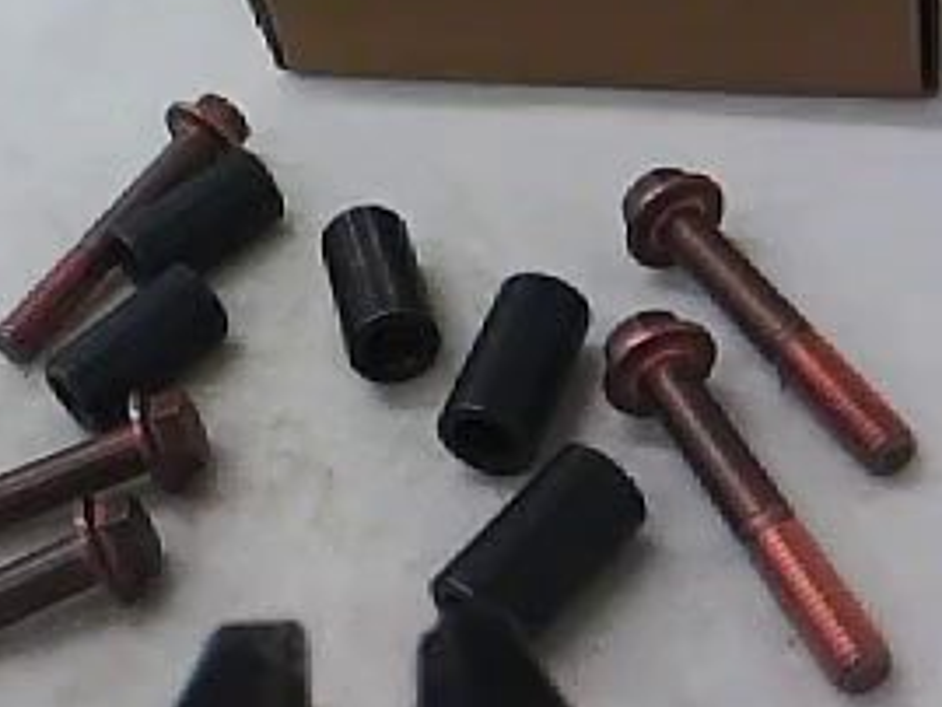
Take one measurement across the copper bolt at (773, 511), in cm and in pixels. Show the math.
Physical span ≈ 7.0 cm
Edges: (623, 322), (890, 660)
Apparent span = √((890 - 623)² + (660 - 322)²) = 431 px
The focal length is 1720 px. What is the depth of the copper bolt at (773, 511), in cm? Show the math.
Depth = focal length × physical span / apparent span = 1720 × 7.0 / 431 = 27.9 cm
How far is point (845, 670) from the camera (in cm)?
24.2
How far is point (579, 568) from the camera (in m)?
0.266
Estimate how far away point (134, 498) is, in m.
0.291
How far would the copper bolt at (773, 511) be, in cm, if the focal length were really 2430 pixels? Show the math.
Depth = focal length × physical span / apparent span = 2430 × 7.0 / 431 = 39.5 cm
